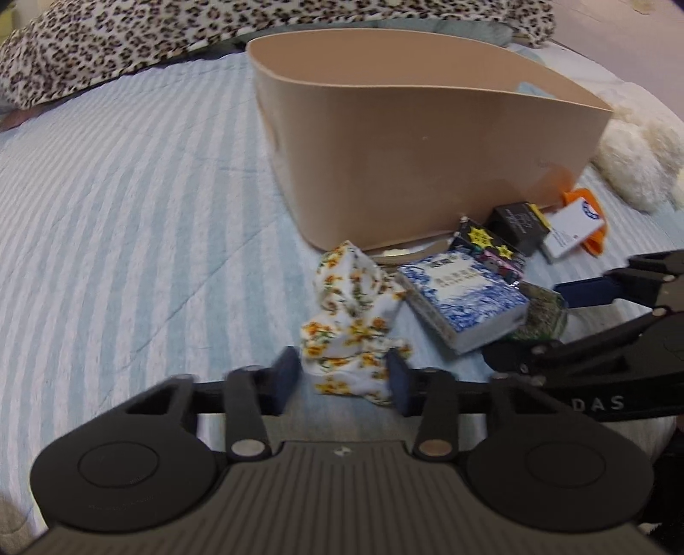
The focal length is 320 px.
What's the distance to the floral cloth at 351,316 from the camera position? Measure in millimetres.
Answer: 140
What is the distance between the camera and the spot at pixel 487,139? Measure in millimetres.
Answer: 145
From the floral cloth at 351,316, how far is the striped bedcover at 128,214? Measure in millimetres.
Answer: 201
How long would a straight line from the spot at pixel 212,41 to the spot at pixel 518,232 be? Measure in millimetres.
Answer: 613
Depth-wise, which is further back, the striped bedcover at 128,214 or the spot at pixel 439,102?
Answer: striped bedcover at 128,214
Tell me the distance between the camera and the spot at pixel 293,371. Measure in millimetres.
Answer: 130
How far from the spot at pixel 487,139 is the spot at pixel 125,169? Measure in millimetres.
Answer: 306
